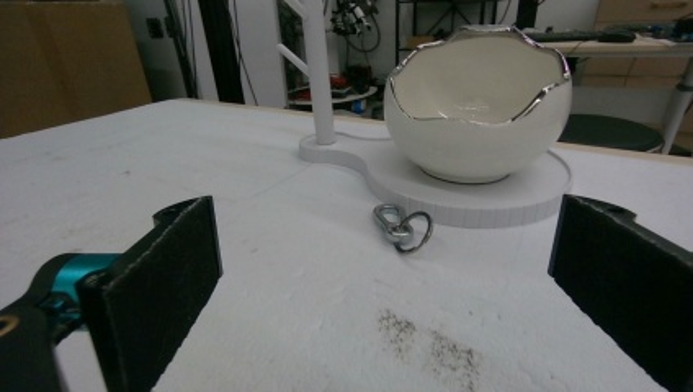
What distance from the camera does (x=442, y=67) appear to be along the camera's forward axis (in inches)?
12.10

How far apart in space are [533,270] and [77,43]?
2038 millimetres

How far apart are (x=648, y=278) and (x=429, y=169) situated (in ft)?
0.692

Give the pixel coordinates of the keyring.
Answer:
[401,227]

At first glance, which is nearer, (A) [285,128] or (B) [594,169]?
(B) [594,169]

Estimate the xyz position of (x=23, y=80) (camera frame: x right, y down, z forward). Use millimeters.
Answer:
(-1355, -483, 1486)

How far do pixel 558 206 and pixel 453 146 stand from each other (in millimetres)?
92

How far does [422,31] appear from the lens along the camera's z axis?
2.602 m

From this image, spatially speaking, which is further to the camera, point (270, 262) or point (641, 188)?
point (641, 188)

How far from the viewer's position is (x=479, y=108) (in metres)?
0.318

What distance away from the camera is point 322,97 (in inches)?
13.97

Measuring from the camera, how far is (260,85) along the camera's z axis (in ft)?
6.831

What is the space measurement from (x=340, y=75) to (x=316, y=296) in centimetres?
298.0

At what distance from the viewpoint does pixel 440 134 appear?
9.36 inches

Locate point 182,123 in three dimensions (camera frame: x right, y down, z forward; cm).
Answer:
(-24.9, -11.0, 54.0)

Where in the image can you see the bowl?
(478, 115)

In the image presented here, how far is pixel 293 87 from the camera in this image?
7.765 feet

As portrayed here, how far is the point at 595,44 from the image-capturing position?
1217 mm
